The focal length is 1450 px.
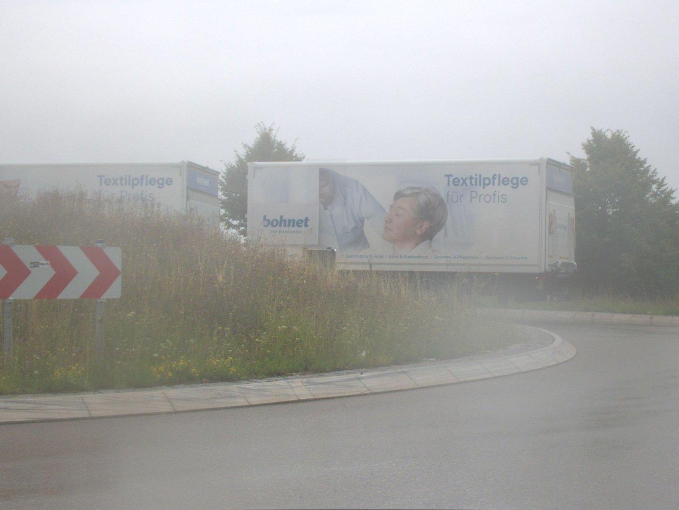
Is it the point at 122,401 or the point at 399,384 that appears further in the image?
the point at 399,384

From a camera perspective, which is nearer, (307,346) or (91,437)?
(91,437)

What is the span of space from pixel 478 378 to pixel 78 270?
432cm

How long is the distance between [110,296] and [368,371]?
2757 millimetres

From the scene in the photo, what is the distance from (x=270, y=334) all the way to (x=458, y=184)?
18.6m

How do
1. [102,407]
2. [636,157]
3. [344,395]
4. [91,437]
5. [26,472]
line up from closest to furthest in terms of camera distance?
1. [26,472]
2. [91,437]
3. [102,407]
4. [344,395]
5. [636,157]

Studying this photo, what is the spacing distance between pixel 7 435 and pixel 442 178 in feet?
74.6

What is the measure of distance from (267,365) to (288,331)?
388 millimetres

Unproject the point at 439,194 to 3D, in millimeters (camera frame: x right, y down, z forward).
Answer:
(2270, -1356, 32975)

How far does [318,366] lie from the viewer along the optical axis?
14.7 meters

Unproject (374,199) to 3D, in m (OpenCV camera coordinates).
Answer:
(0.81, -1.29, 33.60)

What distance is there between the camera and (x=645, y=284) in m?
44.6

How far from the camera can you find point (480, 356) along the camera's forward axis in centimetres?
1744

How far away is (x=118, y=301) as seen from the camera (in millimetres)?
14118

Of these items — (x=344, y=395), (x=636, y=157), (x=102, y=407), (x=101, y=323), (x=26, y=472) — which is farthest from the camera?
(x=636, y=157)

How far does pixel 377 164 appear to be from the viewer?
110ft

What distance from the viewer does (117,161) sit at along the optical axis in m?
36.0

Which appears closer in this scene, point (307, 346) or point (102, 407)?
point (102, 407)

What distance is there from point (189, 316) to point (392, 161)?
64.8ft

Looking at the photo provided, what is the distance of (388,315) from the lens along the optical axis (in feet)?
60.6

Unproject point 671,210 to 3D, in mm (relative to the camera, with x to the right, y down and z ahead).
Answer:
(9805, -1316, 42924)

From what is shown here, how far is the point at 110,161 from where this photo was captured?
36039 mm

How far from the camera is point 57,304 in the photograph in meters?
13.8
